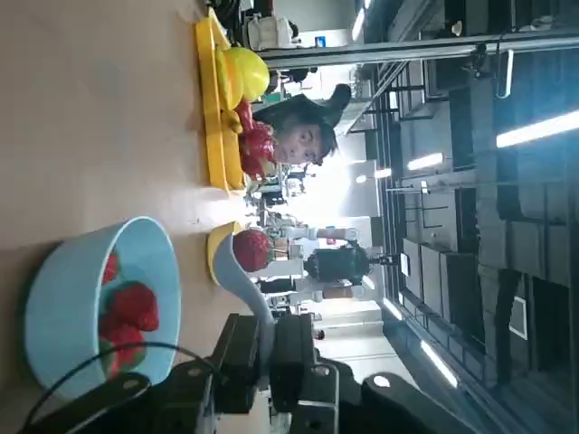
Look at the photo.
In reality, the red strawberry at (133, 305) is 0.034m wide.
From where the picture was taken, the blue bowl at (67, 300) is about 0.171m away.
